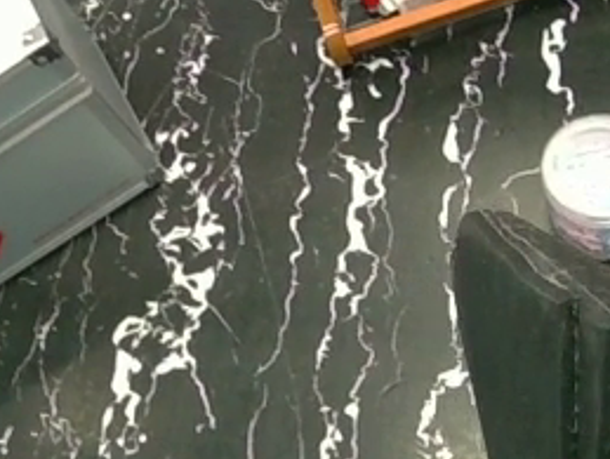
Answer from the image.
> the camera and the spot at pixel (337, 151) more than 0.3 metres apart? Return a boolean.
True
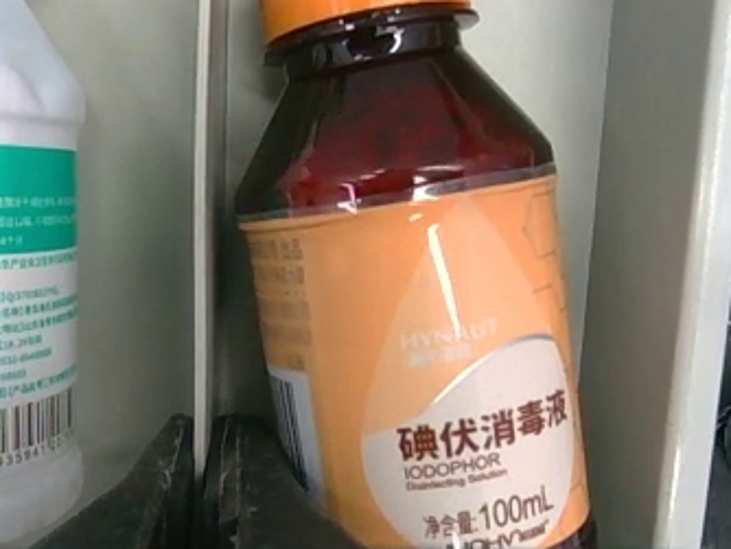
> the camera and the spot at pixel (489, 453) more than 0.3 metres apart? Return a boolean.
False
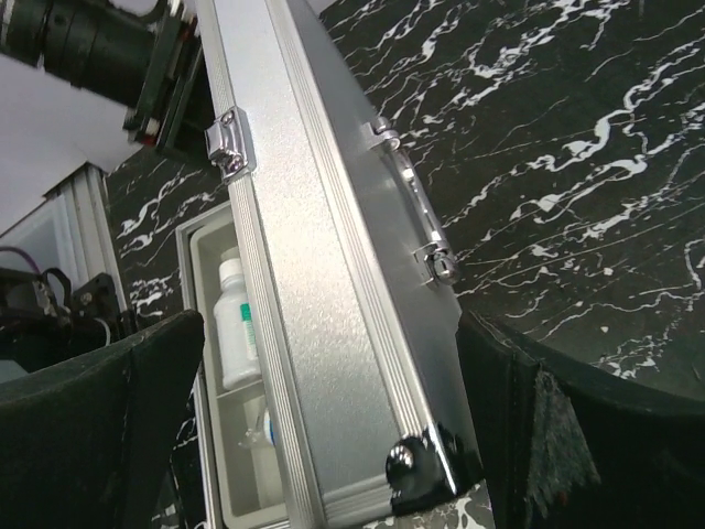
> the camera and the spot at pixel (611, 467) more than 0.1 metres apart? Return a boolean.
False
